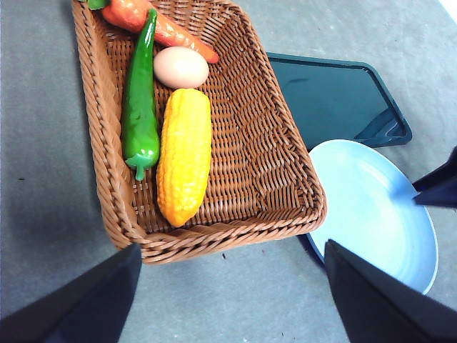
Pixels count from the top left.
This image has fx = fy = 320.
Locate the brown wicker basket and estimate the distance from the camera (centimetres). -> (275,172), 33.9 cm
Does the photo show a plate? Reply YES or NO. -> YES
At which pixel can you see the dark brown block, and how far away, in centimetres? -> Not found
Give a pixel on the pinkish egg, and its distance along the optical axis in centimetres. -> (180,68), 33.7 cm
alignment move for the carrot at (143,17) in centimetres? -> left by 9.2; up by 10.2
